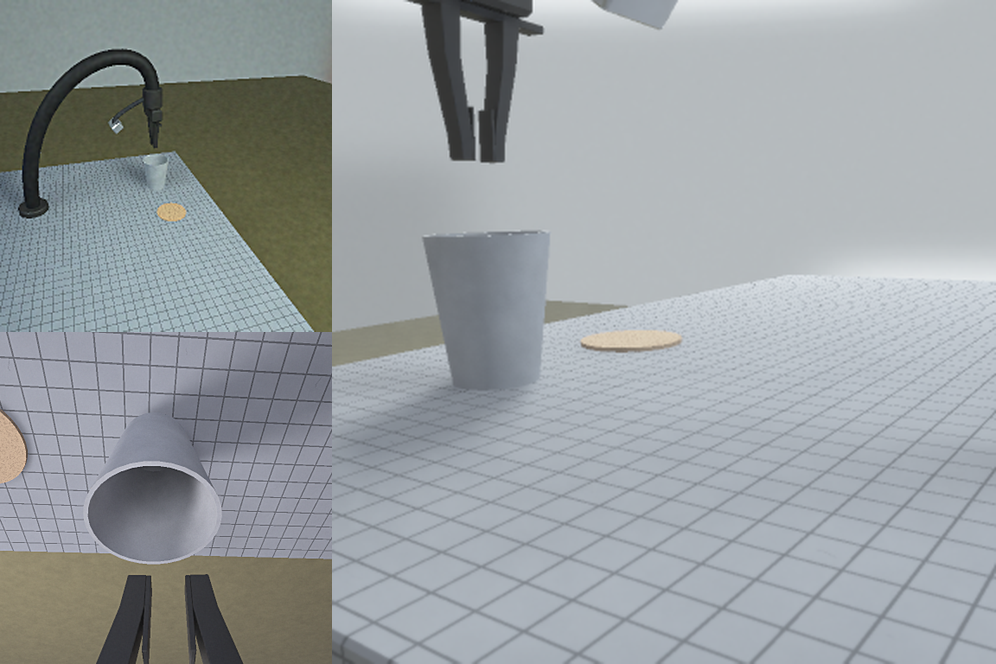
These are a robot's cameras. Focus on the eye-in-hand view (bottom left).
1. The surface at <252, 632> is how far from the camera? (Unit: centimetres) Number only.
194.7
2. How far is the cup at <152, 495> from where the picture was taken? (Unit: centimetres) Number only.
25.7
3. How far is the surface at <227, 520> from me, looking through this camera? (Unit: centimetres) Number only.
33.2
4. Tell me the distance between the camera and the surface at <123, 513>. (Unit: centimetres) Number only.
22.8
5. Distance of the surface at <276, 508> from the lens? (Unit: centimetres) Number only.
32.3
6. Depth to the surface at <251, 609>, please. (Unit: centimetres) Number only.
175.1
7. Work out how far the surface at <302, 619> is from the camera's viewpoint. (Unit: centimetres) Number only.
184.6
